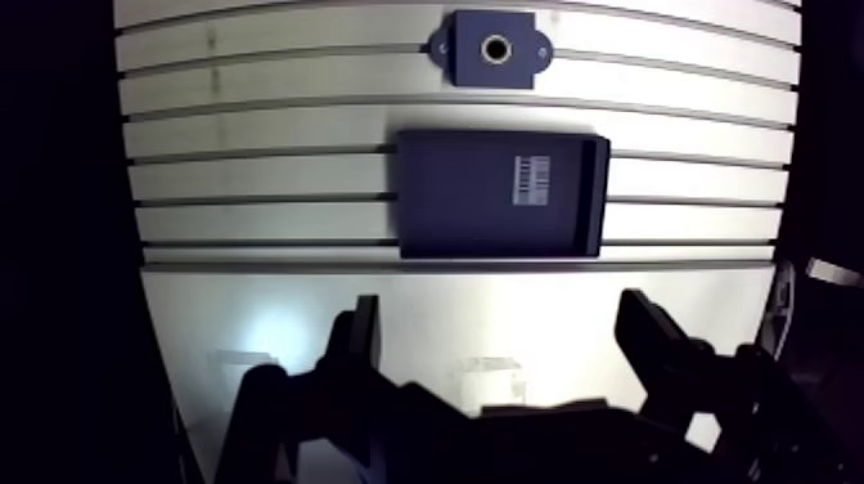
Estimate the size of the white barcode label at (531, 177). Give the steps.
Real span ~ 5.1 cm
Edge pixels: (531, 156), (531, 205)
Apparent span = 205 - 156 = 49 px
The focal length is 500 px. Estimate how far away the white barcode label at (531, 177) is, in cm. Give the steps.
Distance from the camera = focal length * real span / apparent span = 500 * 5.1 / 49 = 52.0 cm
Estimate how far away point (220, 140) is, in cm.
48.3
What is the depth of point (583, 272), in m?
0.52
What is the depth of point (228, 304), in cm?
53.7
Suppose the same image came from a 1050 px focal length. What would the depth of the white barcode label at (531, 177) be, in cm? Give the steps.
Distance from the camera = focal length * real span / apparent span = 1050 * 5.1 / 49 = 109.3 cm
